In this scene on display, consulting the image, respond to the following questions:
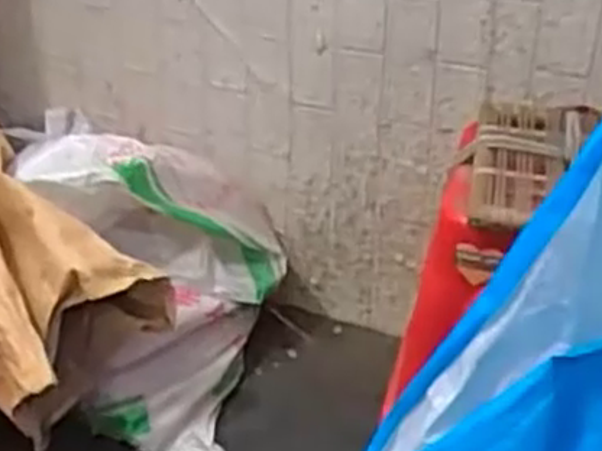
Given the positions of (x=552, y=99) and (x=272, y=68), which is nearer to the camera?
(x=552, y=99)

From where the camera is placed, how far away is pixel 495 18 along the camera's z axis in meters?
1.390

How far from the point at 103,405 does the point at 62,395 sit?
7.3 centimetres

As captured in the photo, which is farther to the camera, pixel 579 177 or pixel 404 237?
pixel 404 237

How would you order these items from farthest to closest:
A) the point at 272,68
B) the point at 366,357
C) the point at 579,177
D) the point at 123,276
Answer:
the point at 366,357
the point at 272,68
the point at 123,276
the point at 579,177

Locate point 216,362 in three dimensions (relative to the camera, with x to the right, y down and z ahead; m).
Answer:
(-0.131, 0.211, 1.530)

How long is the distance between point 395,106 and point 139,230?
43.4 cm

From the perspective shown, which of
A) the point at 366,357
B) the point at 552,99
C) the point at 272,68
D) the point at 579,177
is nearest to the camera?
the point at 579,177

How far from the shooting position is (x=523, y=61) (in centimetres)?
143.2

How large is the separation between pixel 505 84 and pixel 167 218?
0.546 meters

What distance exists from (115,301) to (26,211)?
0.171m

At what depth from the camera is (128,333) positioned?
1.340 metres

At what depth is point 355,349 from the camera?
170.8 cm

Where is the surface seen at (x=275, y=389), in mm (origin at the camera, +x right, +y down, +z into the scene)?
(-42, 267, 1618)

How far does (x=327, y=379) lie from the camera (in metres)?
1.653

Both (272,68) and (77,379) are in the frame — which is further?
(272,68)

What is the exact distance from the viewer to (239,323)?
5.157 ft

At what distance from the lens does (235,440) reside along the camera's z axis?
148.1cm

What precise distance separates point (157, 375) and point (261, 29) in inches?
21.47

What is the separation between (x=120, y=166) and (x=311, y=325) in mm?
473

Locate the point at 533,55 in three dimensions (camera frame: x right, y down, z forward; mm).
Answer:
(335, -246, 1419)

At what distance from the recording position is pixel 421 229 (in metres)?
1.586

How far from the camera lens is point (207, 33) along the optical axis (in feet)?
5.048
